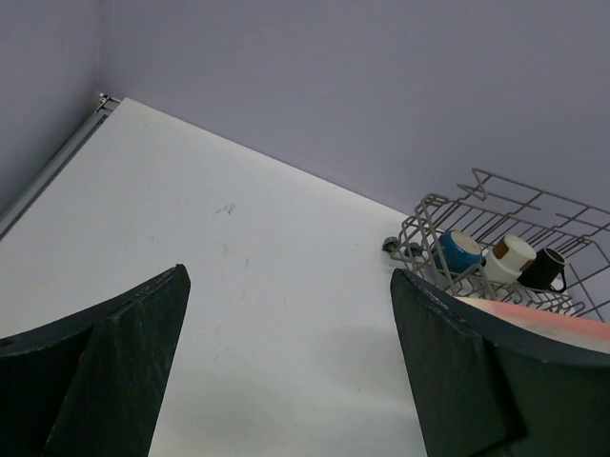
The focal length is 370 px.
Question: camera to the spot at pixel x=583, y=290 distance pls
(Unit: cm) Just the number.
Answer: 77.5

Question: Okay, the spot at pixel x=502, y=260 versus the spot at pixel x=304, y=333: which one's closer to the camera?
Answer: spot at pixel x=304, y=333

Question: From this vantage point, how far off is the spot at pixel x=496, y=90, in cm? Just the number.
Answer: 61.5

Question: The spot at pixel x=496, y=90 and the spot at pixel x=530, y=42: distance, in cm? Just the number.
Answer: 8.1

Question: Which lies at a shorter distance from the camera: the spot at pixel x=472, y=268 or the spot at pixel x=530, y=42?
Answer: spot at pixel x=530, y=42

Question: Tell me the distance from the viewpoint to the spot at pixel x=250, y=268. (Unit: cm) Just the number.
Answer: 57.2

